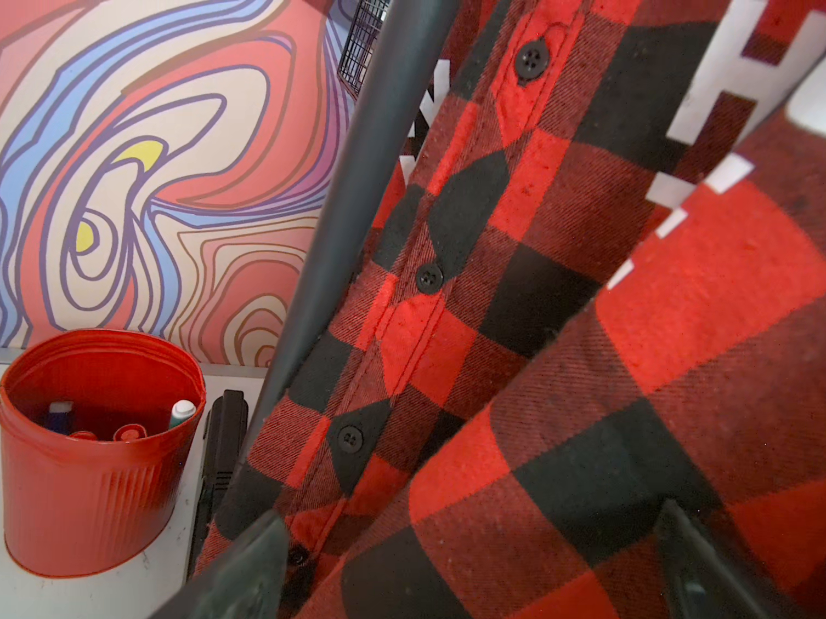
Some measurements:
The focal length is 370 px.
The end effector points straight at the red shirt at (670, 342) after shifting 0.049 metres to the right and 0.046 metres up.
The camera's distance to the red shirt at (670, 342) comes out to 0.086 metres.
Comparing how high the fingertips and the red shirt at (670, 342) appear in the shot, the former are lower.
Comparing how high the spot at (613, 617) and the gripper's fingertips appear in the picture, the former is lower.
